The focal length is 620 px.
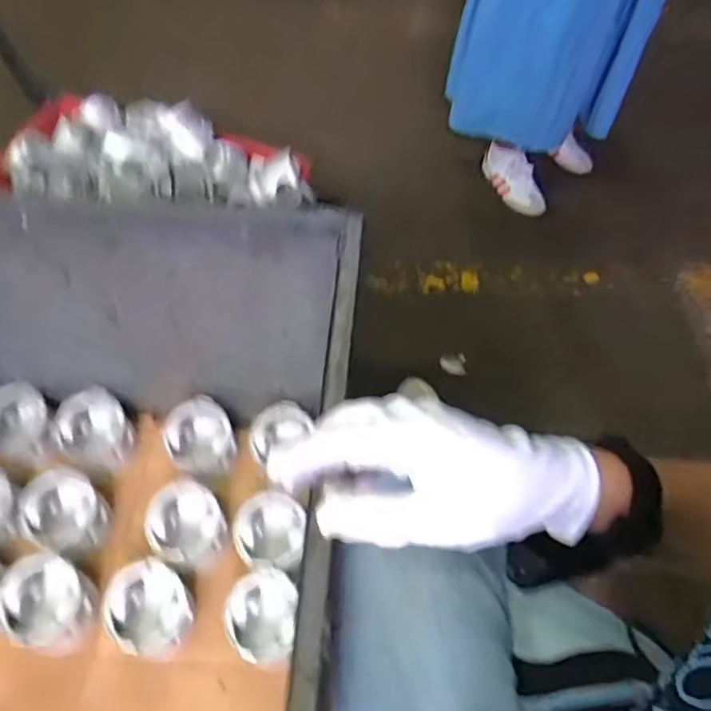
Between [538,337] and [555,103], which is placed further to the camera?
[555,103]

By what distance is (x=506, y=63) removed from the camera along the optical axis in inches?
55.43

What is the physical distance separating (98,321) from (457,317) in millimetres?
718

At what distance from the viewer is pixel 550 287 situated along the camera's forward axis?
1.389 m

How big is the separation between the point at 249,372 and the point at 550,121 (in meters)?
1.099

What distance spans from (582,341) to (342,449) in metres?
1.106

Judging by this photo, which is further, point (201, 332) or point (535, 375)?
point (535, 375)

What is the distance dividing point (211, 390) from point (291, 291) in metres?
0.267

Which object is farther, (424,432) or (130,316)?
(130,316)

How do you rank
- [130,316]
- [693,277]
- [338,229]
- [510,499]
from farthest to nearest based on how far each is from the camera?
[693,277] > [130,316] > [338,229] > [510,499]

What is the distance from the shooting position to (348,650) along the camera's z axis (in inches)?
18.85

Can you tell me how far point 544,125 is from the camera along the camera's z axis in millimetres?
1570

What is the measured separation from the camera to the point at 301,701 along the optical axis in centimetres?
40.7

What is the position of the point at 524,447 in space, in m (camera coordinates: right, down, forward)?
(0.090, 0.049, 0.329)

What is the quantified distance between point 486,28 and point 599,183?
0.566 metres

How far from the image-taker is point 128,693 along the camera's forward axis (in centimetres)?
82.1

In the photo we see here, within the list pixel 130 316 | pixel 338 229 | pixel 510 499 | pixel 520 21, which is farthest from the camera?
pixel 520 21

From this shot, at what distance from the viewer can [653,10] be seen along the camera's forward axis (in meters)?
1.262

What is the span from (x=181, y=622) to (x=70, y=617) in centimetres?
14.3

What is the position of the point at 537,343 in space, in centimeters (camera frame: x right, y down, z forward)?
(38.5, -2.5, 130.7)

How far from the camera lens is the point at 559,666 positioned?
0.499m

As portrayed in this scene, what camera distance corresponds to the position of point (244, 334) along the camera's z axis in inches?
32.62

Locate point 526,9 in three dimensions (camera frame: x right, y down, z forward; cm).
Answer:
(34.3, -69.2, 123.7)
